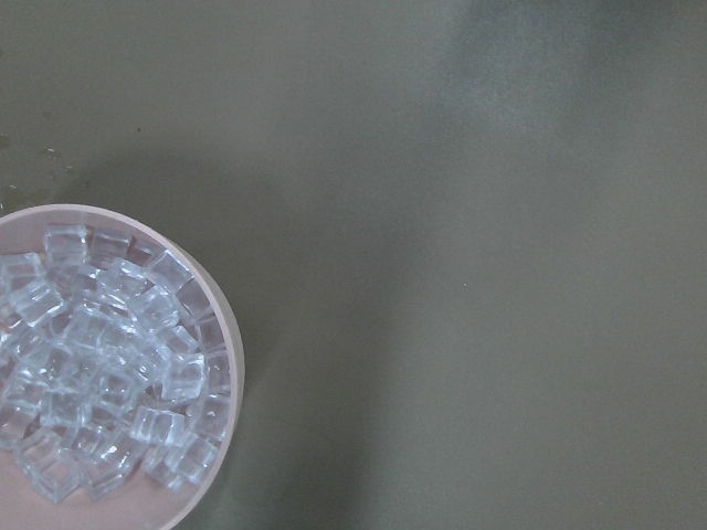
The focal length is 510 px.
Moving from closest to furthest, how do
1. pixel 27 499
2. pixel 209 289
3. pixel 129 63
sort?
pixel 209 289 → pixel 27 499 → pixel 129 63

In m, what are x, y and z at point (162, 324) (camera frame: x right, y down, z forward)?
(-0.120, 0.038, 0.319)

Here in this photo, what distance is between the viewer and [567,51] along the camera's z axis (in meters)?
0.348

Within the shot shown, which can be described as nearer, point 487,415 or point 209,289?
point 209,289

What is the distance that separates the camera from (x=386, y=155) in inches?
14.20

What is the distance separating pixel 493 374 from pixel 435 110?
18.8 cm

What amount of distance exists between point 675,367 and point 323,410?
9.51 inches

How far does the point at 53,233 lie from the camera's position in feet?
1.010

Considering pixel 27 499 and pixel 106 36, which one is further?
pixel 106 36

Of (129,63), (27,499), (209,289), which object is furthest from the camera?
(129,63)

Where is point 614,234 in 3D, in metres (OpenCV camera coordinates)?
(0.176, -0.019, 0.345)

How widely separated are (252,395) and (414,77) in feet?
0.837

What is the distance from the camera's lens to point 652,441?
1.126 feet

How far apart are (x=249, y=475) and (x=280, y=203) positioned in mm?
199

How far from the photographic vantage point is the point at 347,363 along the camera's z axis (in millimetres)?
364

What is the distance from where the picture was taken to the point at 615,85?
345mm

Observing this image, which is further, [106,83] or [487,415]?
[106,83]

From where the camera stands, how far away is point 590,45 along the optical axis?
347 millimetres

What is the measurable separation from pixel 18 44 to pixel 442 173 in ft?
1.108

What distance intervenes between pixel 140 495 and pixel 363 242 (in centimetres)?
22.1

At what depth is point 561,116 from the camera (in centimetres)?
34.9

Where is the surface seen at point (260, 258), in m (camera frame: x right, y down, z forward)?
(-0.069, -0.003, 0.370)

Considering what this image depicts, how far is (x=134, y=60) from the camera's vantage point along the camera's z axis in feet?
1.245
